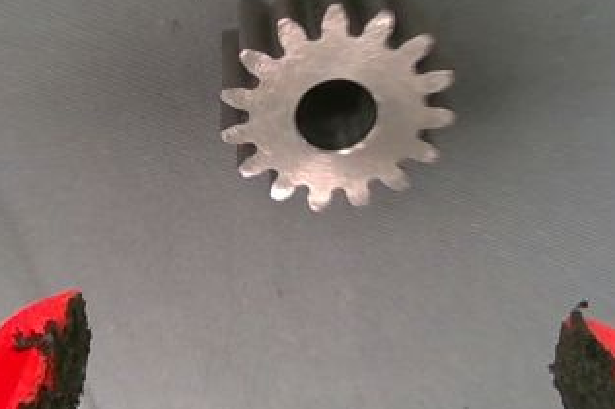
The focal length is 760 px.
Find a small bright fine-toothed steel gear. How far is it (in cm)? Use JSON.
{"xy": [335, 108], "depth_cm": 14.9}
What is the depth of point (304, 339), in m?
0.211
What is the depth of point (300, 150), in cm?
14.7
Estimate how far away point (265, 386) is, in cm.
22.1
